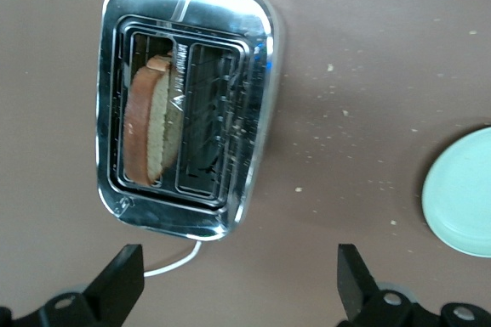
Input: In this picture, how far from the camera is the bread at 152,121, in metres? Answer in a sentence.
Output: Along the camera's viewing axis, the bread at 152,121 is 0.257 metres out.
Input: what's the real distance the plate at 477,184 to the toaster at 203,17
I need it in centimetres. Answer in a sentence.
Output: The distance of the plate at 477,184 from the toaster at 203,17 is about 43.6 centimetres.
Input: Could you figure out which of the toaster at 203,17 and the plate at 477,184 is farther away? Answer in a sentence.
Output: Of the toaster at 203,17 and the plate at 477,184, the one with the larger depth is the plate.
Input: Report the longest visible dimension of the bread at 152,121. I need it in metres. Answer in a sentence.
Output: The overall length of the bread at 152,121 works out to 0.107 metres.
